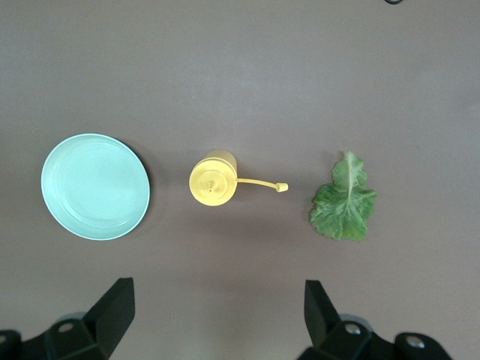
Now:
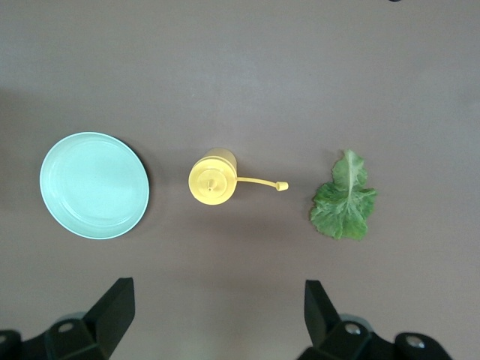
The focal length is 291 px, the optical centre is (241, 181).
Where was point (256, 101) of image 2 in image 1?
[257, 103]
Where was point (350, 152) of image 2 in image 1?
[350, 154]
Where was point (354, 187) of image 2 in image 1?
[353, 188]
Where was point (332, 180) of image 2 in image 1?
[332, 181]
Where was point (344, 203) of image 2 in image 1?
[344, 204]
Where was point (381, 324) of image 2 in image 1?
[381, 325]
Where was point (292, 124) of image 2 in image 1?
[292, 126]
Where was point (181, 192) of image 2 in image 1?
[182, 193]
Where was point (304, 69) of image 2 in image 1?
[304, 71]
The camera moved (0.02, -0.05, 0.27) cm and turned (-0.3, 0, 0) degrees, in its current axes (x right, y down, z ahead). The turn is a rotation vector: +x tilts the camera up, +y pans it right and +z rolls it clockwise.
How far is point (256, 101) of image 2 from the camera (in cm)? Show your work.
Same point in image 1: (257, 103)
Lens distortion: small
Without the rotation = (257, 103) rotated by (0.3, 0, 0) degrees = (257, 101)
Parallax in x = 257 - 256 = 1 px, too small to triangulate
Depth ≈ 51.4 cm
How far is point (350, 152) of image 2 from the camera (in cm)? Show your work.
Same point in image 1: (350, 154)
Lens distortion: small
Without the rotation = (350, 154) rotated by (0.3, 0, 0) degrees = (350, 152)
Parallax in x = 350 - 350 = 0 px, too small to triangulate
Depth ≈ 50.6 cm
